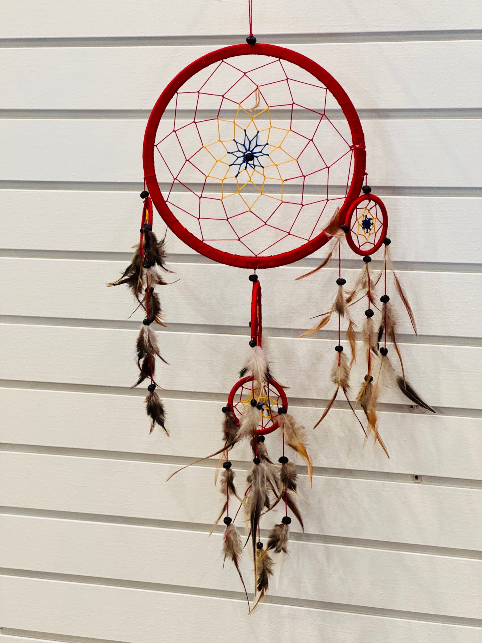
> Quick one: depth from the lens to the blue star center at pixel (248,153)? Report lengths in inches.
31.3
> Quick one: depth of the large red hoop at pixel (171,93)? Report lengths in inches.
30.3
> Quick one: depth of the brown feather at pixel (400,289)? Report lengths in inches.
31.9
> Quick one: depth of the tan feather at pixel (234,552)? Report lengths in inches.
32.0
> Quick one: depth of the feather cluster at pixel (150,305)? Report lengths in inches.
30.8
